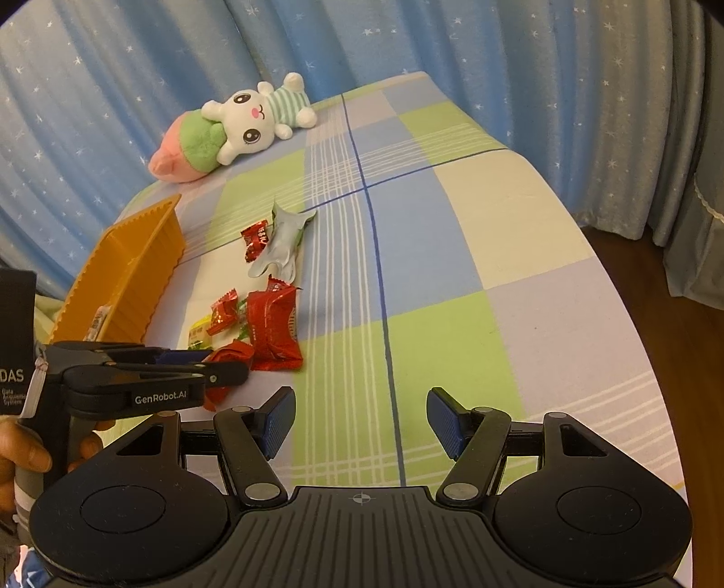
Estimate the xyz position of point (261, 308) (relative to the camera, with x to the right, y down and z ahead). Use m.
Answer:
(-0.074, -0.003, 0.243)

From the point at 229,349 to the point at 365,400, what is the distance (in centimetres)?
11.0

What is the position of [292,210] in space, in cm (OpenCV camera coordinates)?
(-7.8, -11.8, 37.1)

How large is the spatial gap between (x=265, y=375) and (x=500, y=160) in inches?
12.17

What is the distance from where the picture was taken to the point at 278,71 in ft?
1.930

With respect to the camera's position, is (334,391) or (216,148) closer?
(334,391)

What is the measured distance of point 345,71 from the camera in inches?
24.51

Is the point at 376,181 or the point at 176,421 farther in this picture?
the point at 376,181

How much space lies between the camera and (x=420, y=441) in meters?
0.188

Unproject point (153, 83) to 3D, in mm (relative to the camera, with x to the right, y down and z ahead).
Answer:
(-502, -554, 559)

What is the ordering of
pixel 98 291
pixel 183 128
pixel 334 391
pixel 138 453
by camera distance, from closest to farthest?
pixel 138 453, pixel 334 391, pixel 98 291, pixel 183 128

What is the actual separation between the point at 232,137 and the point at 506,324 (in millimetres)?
522

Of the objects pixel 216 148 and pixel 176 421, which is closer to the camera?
pixel 176 421

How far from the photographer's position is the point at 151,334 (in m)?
0.341

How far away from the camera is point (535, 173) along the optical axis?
0.281 metres

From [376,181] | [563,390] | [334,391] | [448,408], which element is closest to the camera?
[448,408]

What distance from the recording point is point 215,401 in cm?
24.3

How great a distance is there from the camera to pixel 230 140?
500 mm

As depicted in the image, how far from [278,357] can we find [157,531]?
0.207 metres

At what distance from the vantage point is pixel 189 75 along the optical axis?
2.005 feet

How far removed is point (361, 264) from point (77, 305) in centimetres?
44.2

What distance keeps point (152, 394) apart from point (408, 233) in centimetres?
23.5

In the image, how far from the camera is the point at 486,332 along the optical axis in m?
0.213
